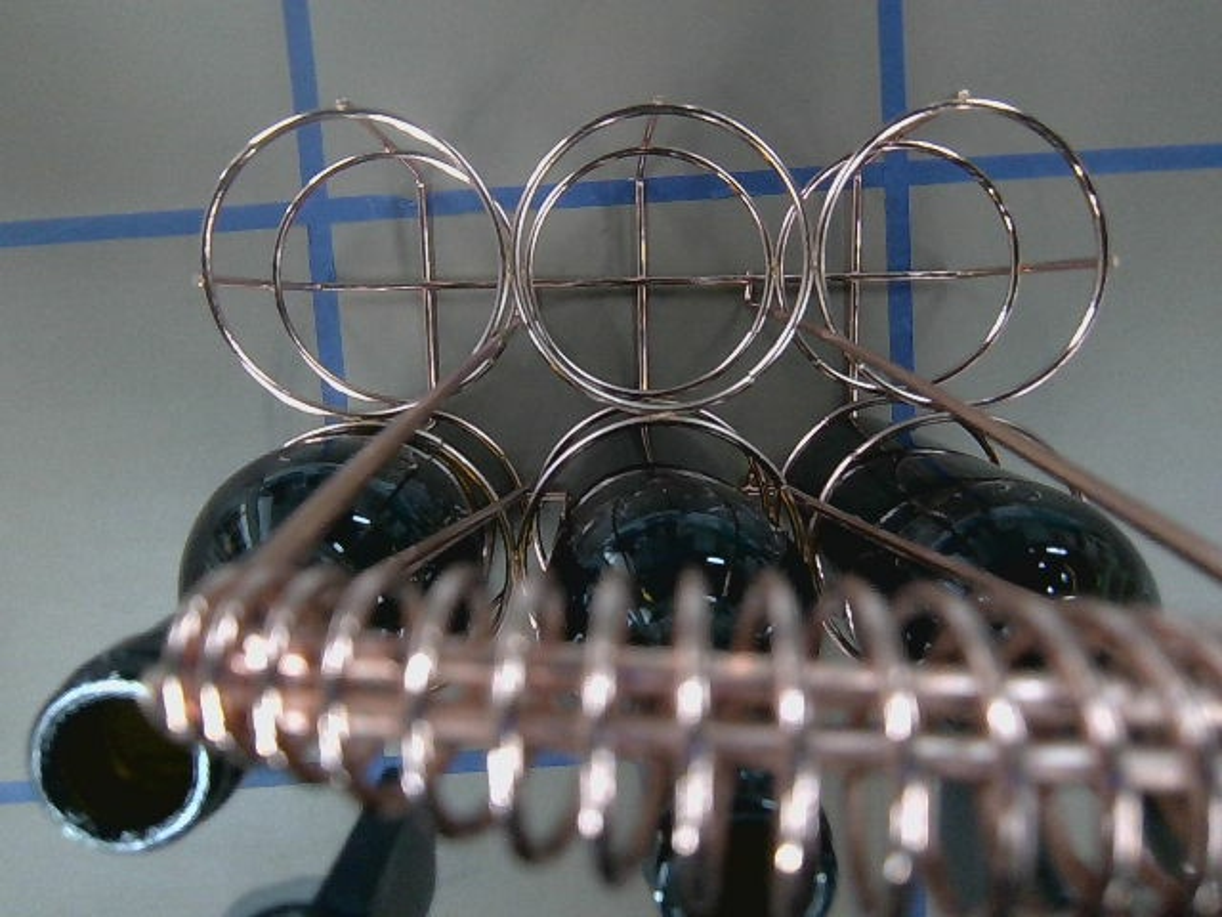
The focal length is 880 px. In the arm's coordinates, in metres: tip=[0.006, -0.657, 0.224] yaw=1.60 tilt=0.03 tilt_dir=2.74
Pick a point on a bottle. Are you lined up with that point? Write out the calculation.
Bottle: pixel (121, 788)
Going straight down, the gripper lands at: (682, 784)
Gap right in the picture ≈ -0.080 m
Gap up in the picture ≈ 0.018 m
Picture right, in the arm's axes = (cos(yaw), sin(yaw)) = (cos(1.60), sin(1.60)) = (-0.029, 1.000)
Picture up, in the arm's axes = (-sin(yaw), cos(yaw)) = (-1.000, -0.029)
Move = gap right · picture right + gap up · picture up = -0.080 · (-0.029, 1.000) + 0.018 · (-1.000, -0.029) = (-0.016, -0.081) m
Target = tip + move = (0.006, -0.657) + (-0.016, -0.081) = (-0.010, -0.738) m
Length of the move = √((-0.016)² + (-0.081)²) = 0.083 m
Lined up (within 0.02 m)? 0.083 ≥ 0.02, so no
